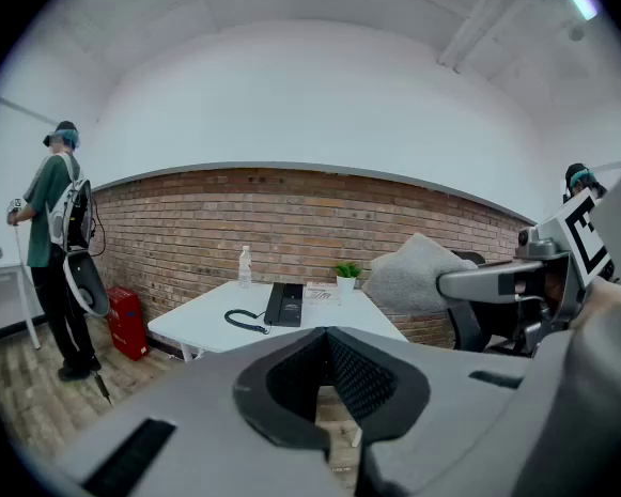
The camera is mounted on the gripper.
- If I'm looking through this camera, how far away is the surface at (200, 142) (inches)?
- I'd say 30.9 in.
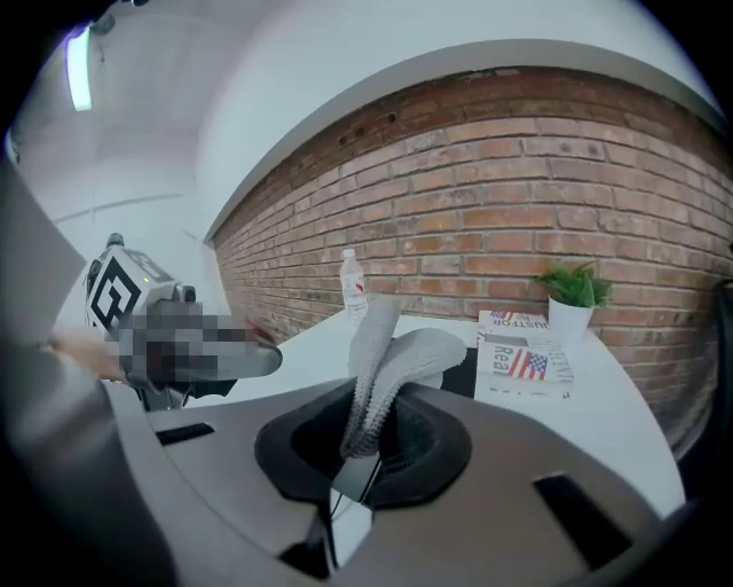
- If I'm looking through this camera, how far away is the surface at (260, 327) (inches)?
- I'd say 54.4 in.
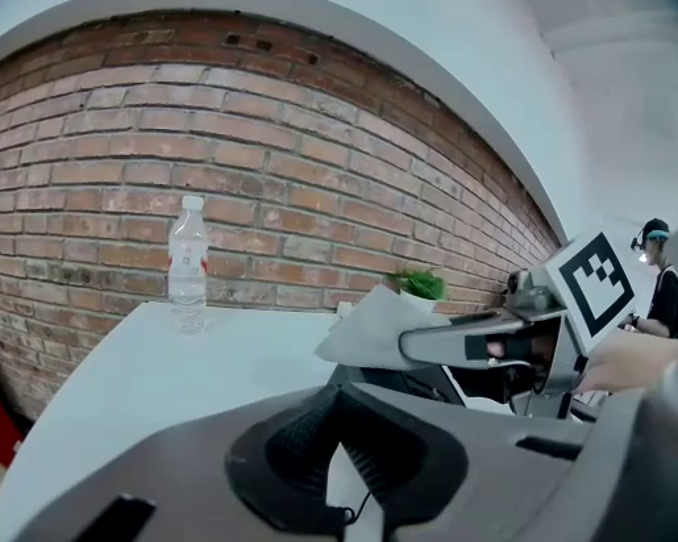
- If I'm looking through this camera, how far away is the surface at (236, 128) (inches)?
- I'd say 13.6 in.
